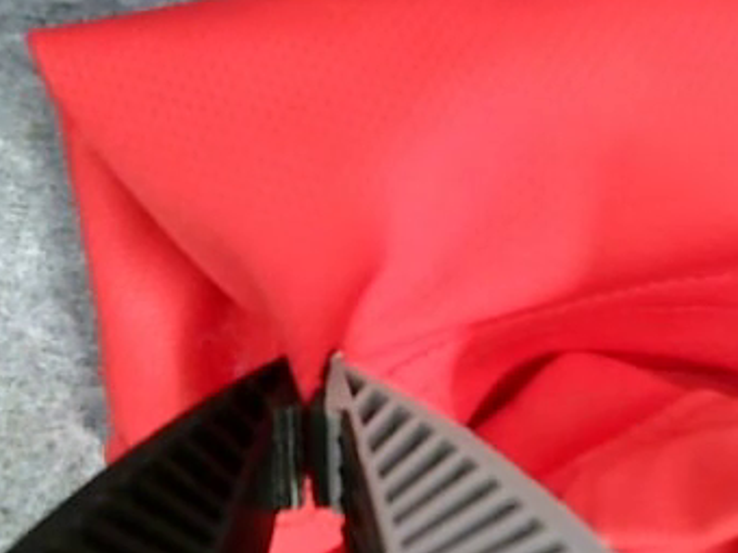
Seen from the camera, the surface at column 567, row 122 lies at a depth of 11.3cm.
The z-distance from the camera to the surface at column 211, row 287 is 13.2cm.
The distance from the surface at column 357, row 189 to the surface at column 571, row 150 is 2.6cm.
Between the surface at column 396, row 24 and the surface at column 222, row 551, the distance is 5.8cm.
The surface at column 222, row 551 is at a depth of 9.6cm.
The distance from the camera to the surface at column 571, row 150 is 11.5cm.
